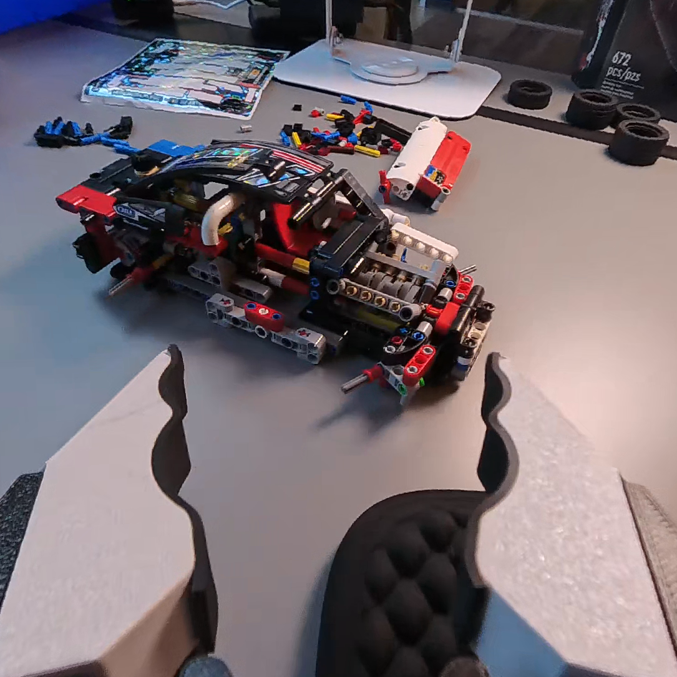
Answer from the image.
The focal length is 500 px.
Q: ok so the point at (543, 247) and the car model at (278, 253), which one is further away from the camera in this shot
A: the point at (543, 247)
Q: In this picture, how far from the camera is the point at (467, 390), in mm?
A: 262 millimeters
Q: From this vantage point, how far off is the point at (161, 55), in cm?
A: 59.8 centimeters
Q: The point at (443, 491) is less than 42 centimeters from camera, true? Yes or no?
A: yes
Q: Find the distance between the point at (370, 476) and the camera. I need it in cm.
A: 22.1 centimeters
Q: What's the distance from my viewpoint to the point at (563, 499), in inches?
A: 3.2 inches
